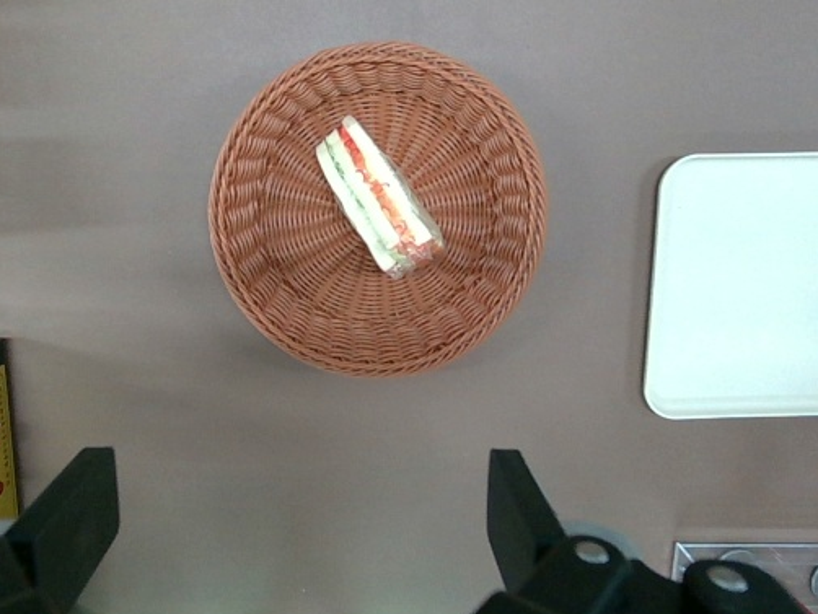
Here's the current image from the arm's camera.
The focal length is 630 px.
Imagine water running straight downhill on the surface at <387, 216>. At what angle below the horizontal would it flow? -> 37 deg
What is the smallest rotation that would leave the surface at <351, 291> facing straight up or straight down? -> 1 deg
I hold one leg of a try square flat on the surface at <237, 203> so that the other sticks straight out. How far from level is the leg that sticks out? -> 32 deg
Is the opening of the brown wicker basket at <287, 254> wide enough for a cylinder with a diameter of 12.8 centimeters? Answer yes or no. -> yes
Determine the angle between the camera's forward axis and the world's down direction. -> 17 deg
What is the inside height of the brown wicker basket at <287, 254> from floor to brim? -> 4.7 centimeters
